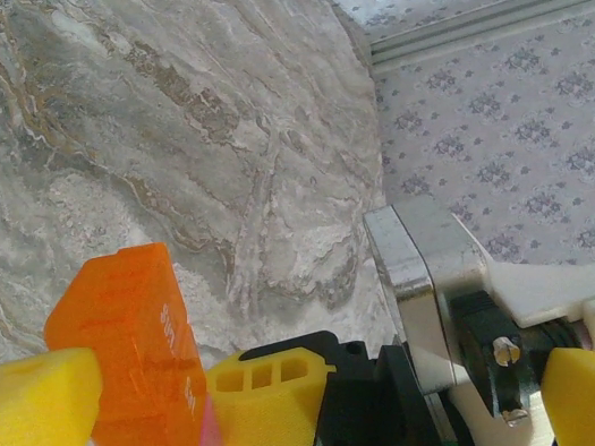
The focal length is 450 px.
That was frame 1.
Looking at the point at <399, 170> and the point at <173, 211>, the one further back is the point at <399, 170>.
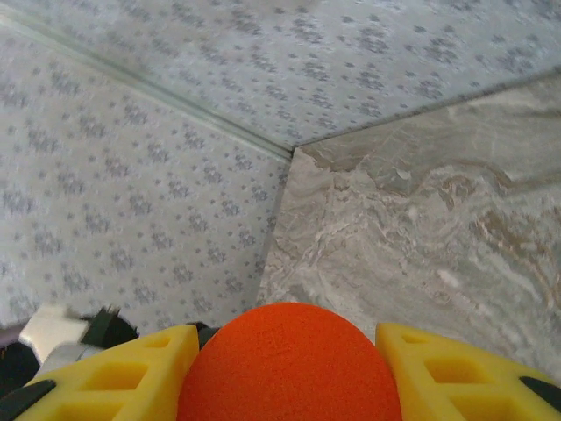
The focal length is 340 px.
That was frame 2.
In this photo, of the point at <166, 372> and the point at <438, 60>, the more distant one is the point at <438, 60>.
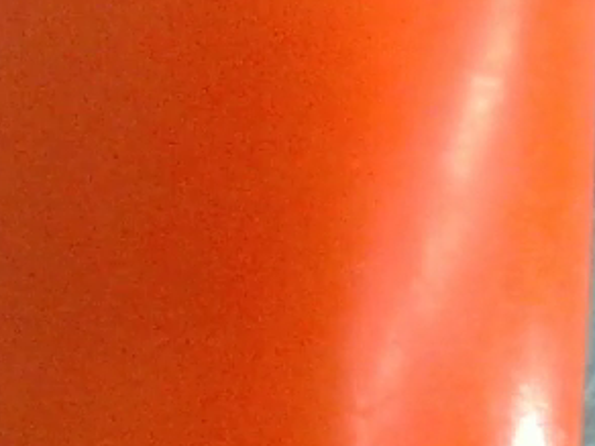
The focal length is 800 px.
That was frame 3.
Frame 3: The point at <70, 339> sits 48 mm from the camera.
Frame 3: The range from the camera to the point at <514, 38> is 54 mm.
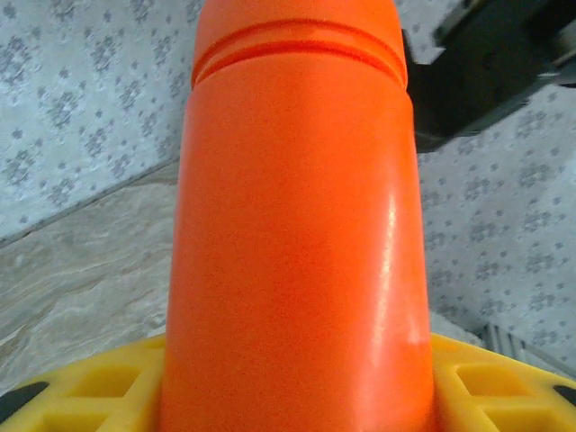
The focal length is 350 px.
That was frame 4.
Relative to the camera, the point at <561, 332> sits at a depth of 683 mm.
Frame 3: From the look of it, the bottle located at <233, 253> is 48 mm from the camera.
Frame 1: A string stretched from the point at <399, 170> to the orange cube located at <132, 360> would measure 720 mm.
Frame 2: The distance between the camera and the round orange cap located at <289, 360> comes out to 76 mm.
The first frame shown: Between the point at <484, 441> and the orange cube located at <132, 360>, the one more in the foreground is the orange cube located at <132, 360>.
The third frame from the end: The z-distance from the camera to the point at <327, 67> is 519 mm.
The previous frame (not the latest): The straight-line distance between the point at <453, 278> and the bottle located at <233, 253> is 14 mm.
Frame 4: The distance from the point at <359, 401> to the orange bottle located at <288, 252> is 24 mm.
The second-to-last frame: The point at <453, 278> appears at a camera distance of 52 mm.
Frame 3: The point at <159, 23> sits 47 mm from the camera.
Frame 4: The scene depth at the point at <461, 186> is 633 mm.
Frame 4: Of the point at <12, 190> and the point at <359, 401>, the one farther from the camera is the point at <12, 190>.
